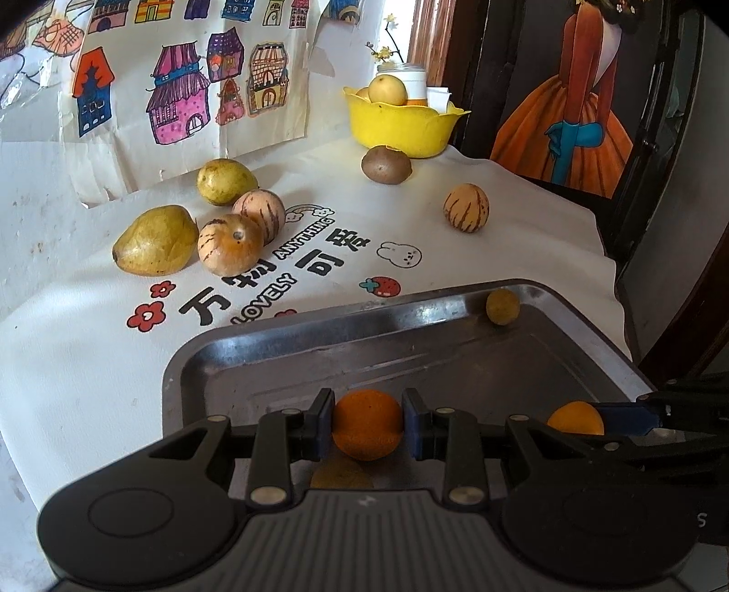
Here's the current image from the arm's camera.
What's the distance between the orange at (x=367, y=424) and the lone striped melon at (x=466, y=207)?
Roughly 26.9 centimetres.
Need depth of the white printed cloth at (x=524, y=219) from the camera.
Roughly 40.9 centimetres.
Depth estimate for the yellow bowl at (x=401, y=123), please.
Roughly 44.2 centimetres.
